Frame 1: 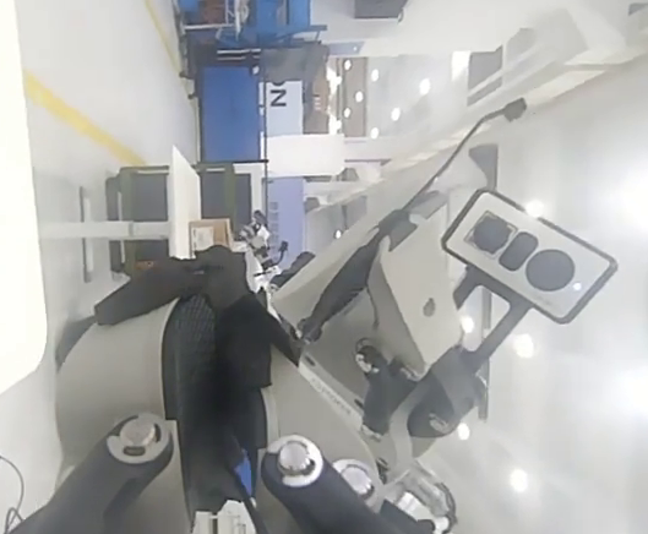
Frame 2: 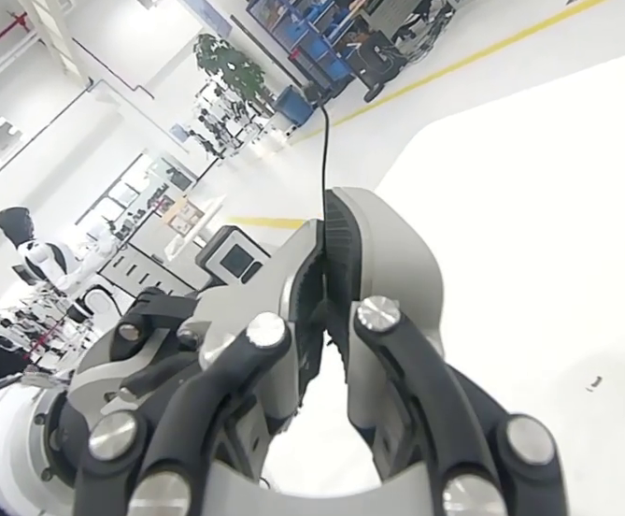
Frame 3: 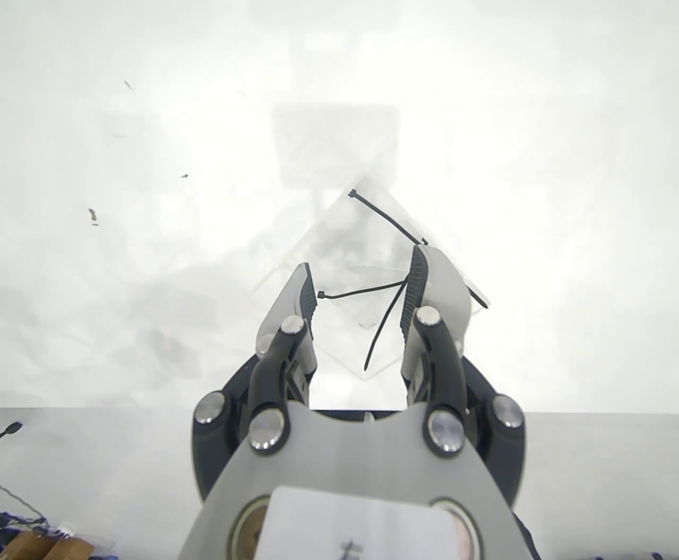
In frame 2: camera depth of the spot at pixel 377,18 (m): 3.71
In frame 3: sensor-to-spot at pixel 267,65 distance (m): 0.12
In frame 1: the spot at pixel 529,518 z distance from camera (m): 5.67
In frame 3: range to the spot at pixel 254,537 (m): 0.05
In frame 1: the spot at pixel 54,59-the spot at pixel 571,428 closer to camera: spot at pixel 54,59
